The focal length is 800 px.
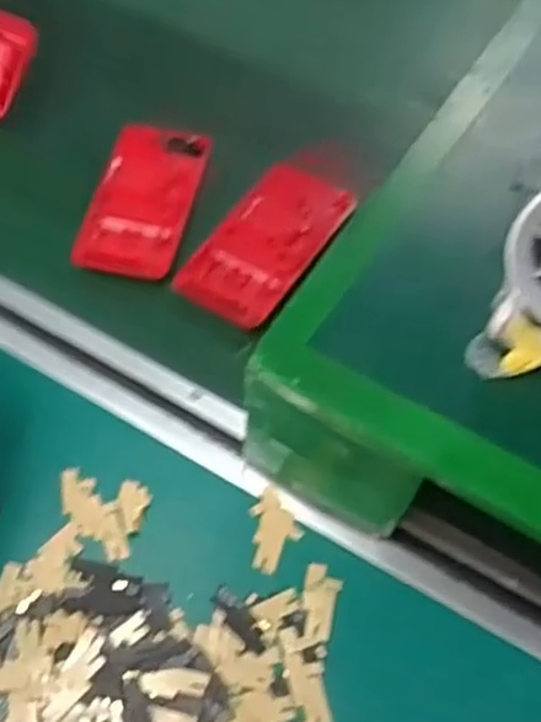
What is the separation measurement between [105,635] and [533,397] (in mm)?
233

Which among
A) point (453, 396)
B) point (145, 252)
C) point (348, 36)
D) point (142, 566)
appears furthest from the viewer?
point (348, 36)

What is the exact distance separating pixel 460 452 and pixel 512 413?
28mm

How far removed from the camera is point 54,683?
0.376 metres

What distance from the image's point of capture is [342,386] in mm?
360

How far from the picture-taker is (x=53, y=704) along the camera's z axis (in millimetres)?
372

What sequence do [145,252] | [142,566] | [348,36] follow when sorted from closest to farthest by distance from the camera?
[142,566] < [145,252] < [348,36]

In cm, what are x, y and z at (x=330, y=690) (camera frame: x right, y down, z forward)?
(3.1, 16.9, 39.0)

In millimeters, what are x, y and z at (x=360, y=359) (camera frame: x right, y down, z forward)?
(38, 3, 368)

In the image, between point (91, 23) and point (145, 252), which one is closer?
point (145, 252)

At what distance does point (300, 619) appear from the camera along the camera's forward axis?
405 millimetres

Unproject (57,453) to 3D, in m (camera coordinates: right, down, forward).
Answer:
(-0.126, 0.055, 0.458)

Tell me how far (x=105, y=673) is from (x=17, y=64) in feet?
1.328

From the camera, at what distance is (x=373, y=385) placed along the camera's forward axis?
36.0 cm

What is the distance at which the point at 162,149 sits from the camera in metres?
0.565

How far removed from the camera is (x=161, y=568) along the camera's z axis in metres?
0.415

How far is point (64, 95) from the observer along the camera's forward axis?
719 millimetres

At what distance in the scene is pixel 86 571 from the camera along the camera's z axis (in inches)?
16.18

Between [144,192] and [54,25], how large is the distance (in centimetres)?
24.8

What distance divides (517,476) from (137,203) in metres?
0.313

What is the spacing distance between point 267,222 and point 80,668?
0.306 meters

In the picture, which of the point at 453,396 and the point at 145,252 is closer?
the point at 453,396
